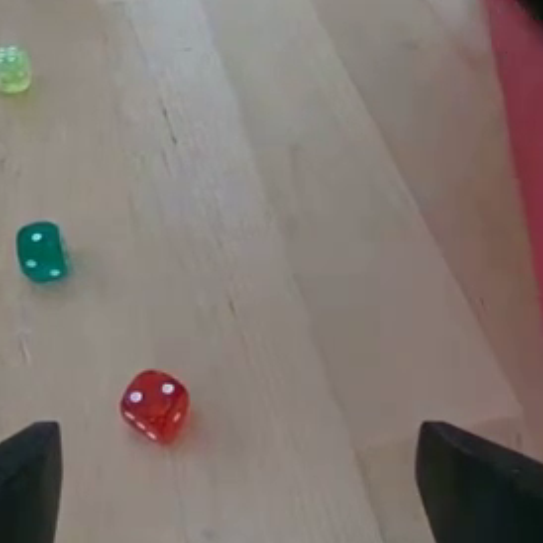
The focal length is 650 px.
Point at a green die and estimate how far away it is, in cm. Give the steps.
Pixel: (42, 248)
Edge pixels: (34, 223), (48, 280)
Span in the image = sqrt((48 - 34)^2 + (280 - 223)^2) = 59 px
Real span: about 1.8 cm
Depth = focal length * real span / span in the image = 650 * 1.8 / 59 = 19.8 cm
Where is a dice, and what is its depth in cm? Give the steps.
Pixel: (157, 397)
Edge pixels: (127, 387), (183, 421)
Span in the image = sqrt((183 - 127)^2 + (421 - 387)^2) = 66 px
Real span: about 1.7 cm
Depth = focal length * real span / span in the image = 650 * 1.7 / 66 = 16.7 cm
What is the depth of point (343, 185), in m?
0.218
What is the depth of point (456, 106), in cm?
23.5
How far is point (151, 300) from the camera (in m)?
0.198
